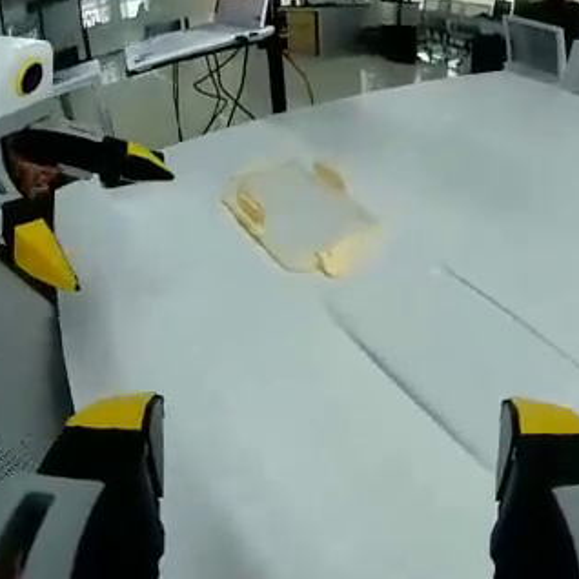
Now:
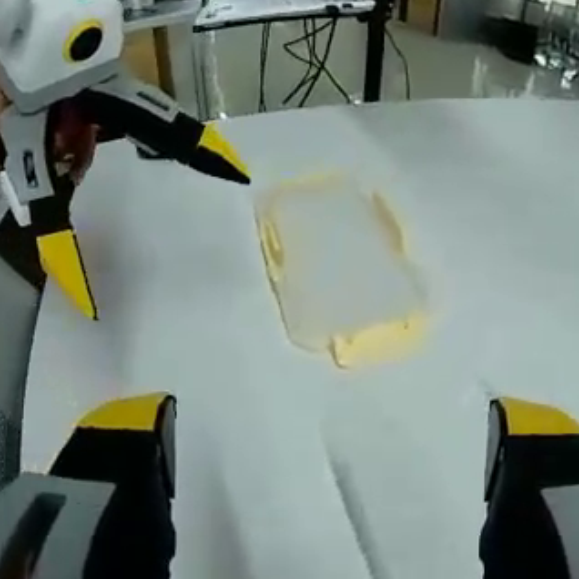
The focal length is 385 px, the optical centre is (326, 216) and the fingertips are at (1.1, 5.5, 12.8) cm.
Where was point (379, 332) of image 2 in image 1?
[349, 242]
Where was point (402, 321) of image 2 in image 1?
[362, 233]
